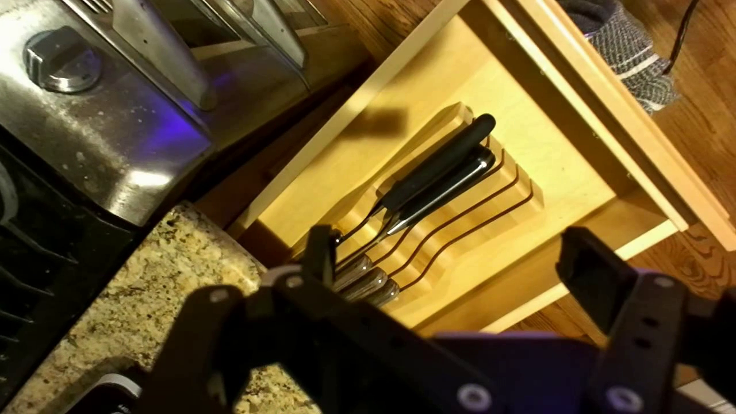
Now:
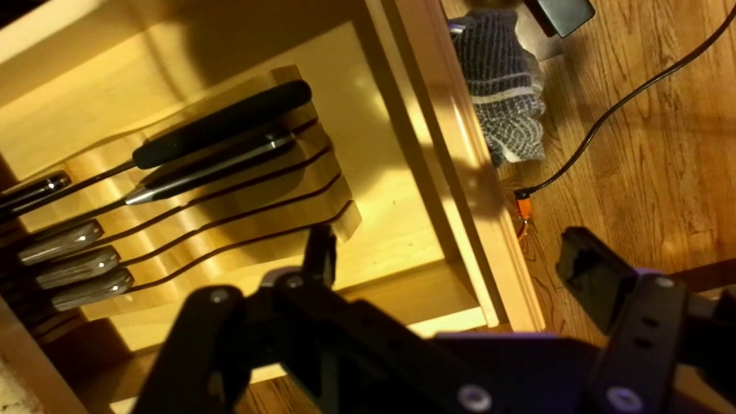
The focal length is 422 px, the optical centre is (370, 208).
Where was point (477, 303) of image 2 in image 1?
[664, 217]
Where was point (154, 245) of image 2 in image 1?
[405, 257]
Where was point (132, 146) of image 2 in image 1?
[371, 197]
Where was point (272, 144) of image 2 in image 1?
[483, 163]
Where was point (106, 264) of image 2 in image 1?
[382, 280]
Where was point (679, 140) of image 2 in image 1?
out of view
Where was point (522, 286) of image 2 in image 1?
[702, 193]
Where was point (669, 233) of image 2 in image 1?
out of view
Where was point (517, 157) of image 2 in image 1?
[662, 105]
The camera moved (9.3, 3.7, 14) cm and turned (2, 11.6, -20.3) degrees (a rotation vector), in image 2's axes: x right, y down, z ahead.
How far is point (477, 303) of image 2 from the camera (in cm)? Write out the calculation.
Same point in image 1: (664, 217)
Lens distortion: small
Without the rotation = (664, 217) rotated by (-2, -11.6, 20.3) degrees = (533, 307)
Parallax in x = 533 - 477 = 56 px
Pixels from centre = 533 - 370 = 163 px
Depth = (focal length × move right - pixels from centre × move ahead) / parallax = (422 × 9.3 - 163 × 14) / 56 = (3924.6 - 2282) / 56 = 1642.6 / 56 = 29.3 cm
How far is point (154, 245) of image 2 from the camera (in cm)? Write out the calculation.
Same point in image 1: (405, 257)
Lens distortion: small
Without the rotation = (405, 257) rotated by (-2, -11.6, 20.3) degrees = (299, 266)
Parallax in x = 299 - 154 = 145 px
Pixels from centre = 299 - 370 = -71 px
Depth = (focal length × move right - pixels from centre × move ahead) / parallax = (422 × 9.3 - (-71) × 14) / 145 = (3924.6 - (-994)) / 145 = 4918.6 / 145 = 33.9 cm
